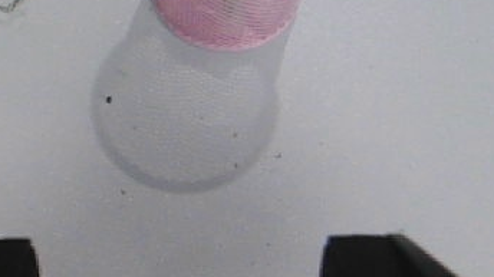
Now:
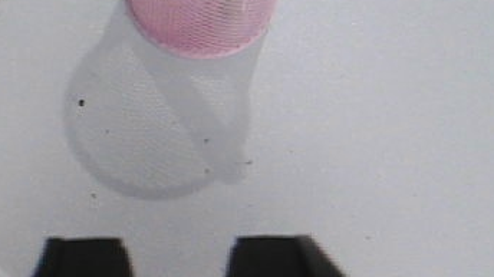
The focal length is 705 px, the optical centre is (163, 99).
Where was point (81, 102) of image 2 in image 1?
[108, 99]
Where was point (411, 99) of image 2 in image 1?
[443, 87]
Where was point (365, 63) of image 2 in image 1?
[395, 52]
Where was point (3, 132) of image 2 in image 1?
[32, 130]
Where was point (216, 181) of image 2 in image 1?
[245, 175]
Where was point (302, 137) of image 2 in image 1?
[332, 128]
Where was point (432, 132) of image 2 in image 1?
[466, 120]
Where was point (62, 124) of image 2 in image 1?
[90, 120]
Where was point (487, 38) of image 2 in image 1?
out of view
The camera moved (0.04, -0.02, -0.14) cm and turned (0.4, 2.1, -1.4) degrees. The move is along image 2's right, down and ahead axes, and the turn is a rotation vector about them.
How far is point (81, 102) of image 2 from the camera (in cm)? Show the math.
In image 1: (108, 99)
Lens distortion: small
Without the rotation = (108, 99) rotated by (-0.4, -2.1, 1.4) degrees = (82, 102)
Disparity in x = 82 - 81 = 1 px, too small to triangulate
Depth ≈ 35.4 cm
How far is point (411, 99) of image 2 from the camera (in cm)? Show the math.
In image 1: (443, 87)
Lens distortion: small
Without the rotation = (443, 87) rotated by (-0.4, -2.1, 1.4) degrees = (414, 98)
Disparity in x = 414 - 411 = 3 px, too small to triangulate
Depth ≈ 36.1 cm
